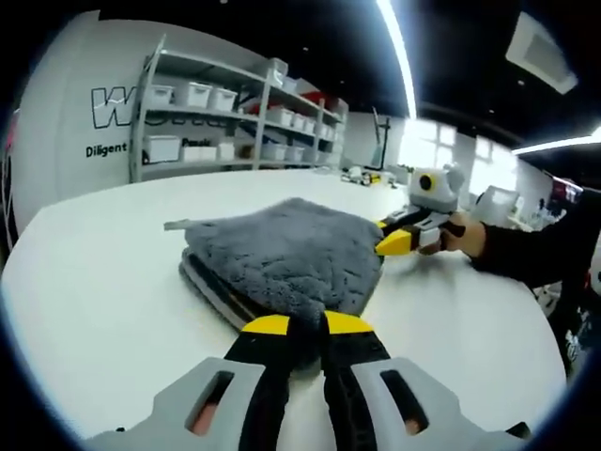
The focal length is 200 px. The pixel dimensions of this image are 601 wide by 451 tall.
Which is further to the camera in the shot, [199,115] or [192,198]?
[199,115]

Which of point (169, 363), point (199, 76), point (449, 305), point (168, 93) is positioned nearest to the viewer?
point (169, 363)

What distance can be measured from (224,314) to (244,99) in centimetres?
318.9

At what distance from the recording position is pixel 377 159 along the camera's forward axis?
208.7 centimetres

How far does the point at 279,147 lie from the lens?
296.5 cm

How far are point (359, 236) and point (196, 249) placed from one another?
6.76 inches

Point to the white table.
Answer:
[84,282]

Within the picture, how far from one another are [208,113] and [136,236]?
2.04 meters

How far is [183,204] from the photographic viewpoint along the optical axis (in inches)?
15.57

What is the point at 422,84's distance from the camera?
298.9 cm

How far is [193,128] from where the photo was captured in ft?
7.05

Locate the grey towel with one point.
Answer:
(281, 259)

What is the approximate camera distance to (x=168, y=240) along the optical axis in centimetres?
24.3

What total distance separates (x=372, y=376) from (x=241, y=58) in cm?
373.9

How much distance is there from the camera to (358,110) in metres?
5.20

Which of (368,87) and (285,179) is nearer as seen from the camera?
(285,179)

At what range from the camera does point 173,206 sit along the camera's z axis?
379mm

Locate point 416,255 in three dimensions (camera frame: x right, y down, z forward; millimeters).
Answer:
(200, 54, 313)

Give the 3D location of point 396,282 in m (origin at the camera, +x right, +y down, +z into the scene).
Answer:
(0.119, 0.074, 0.229)
